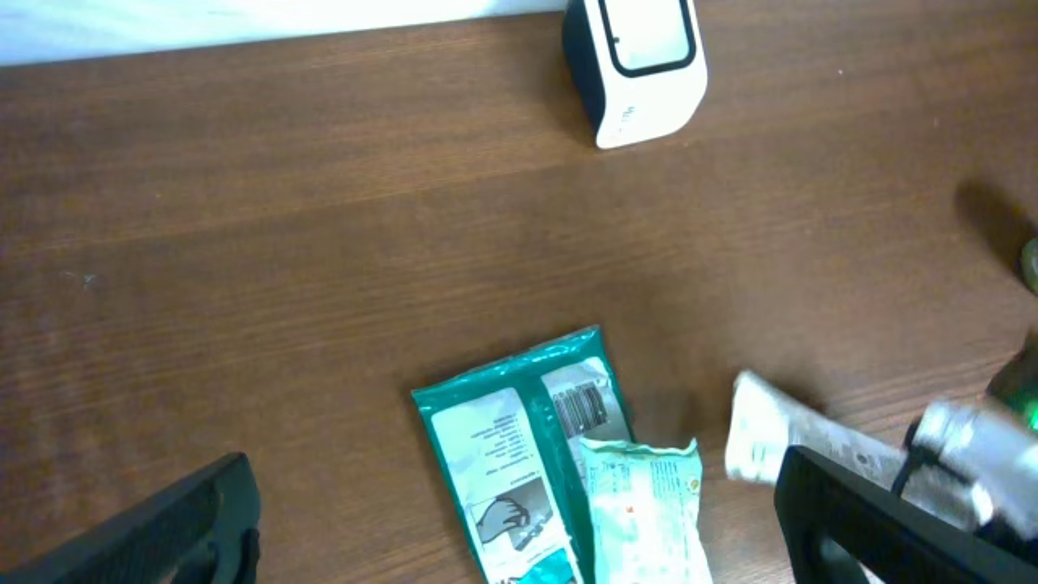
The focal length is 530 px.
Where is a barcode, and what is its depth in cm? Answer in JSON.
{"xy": [578, 403], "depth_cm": 36.7}
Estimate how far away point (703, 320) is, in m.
0.420
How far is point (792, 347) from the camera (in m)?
0.429
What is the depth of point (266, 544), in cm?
32.6
